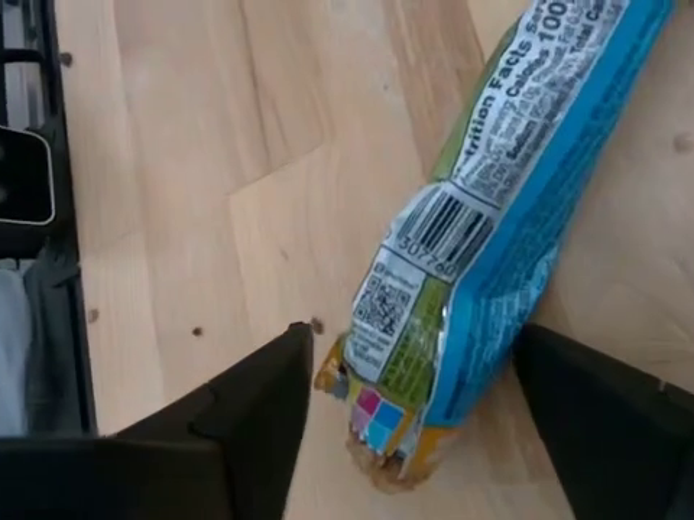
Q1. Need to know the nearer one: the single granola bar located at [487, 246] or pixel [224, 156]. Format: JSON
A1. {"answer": "single granola bar located at [487, 246]"}

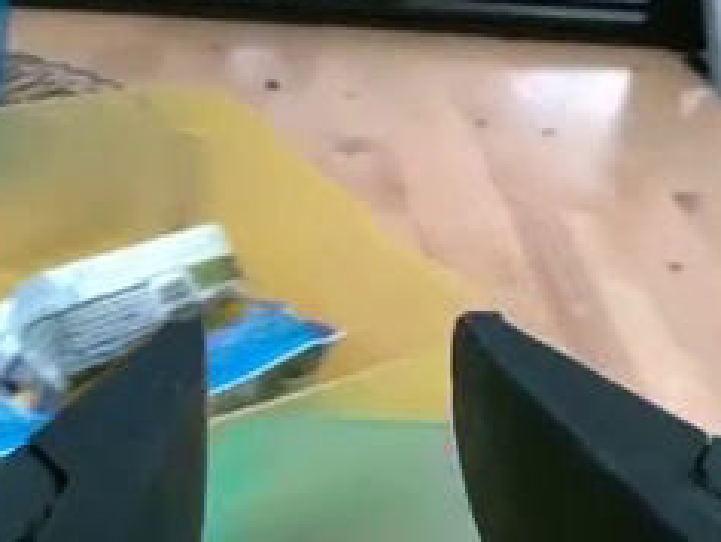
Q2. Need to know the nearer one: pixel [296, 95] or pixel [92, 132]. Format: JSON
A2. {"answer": "pixel [92, 132]"}

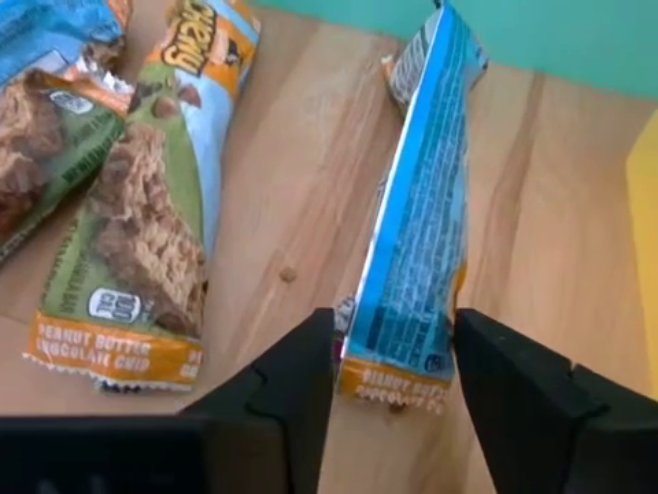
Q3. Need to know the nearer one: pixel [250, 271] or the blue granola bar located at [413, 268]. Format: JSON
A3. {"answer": "blue granola bar located at [413, 268]"}

